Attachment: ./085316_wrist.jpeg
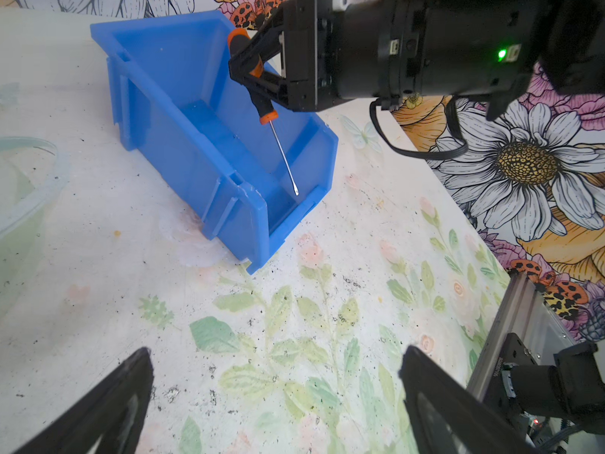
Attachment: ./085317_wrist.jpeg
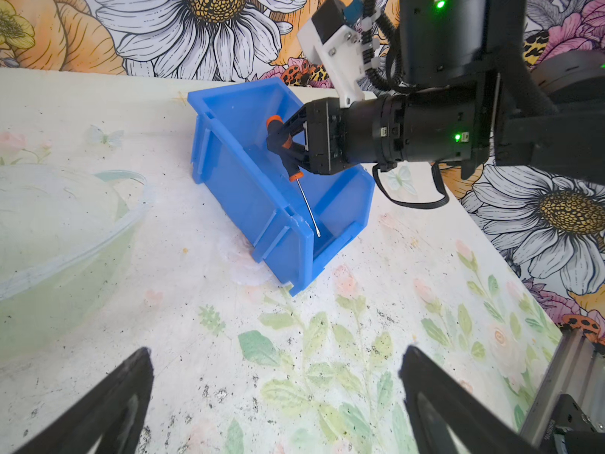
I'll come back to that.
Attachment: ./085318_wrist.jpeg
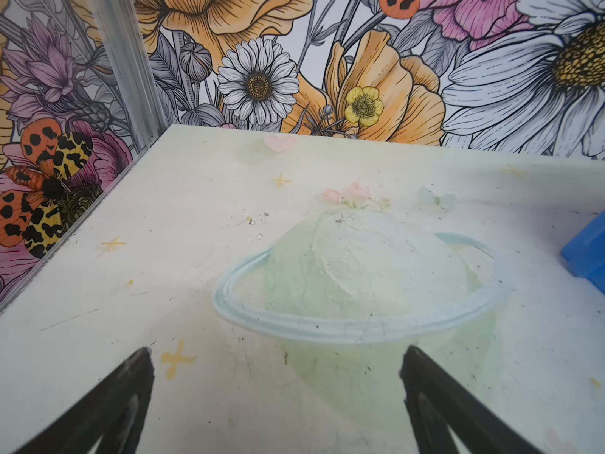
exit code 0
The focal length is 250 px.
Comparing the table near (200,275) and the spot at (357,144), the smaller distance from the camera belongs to the table near (200,275).
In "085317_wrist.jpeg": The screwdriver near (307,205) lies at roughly 16.9 in from the camera.
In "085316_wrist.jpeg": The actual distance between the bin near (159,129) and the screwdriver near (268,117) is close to 4.2 in.
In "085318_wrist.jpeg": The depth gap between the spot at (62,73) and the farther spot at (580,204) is 3.0 in.
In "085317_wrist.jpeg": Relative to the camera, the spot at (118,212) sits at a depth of 11.3 in.
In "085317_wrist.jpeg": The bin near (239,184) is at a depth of 11.8 in.
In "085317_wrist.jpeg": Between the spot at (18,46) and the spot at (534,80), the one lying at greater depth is the spot at (18,46).
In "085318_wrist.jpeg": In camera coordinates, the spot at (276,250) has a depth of 10.1 in.
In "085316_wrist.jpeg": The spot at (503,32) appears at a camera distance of 5.8 in.
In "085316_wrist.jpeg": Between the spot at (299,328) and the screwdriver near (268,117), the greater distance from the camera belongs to the spot at (299,328).
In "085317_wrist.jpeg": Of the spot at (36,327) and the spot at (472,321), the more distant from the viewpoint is the spot at (472,321).
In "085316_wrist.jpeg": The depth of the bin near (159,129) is 9.3 in.
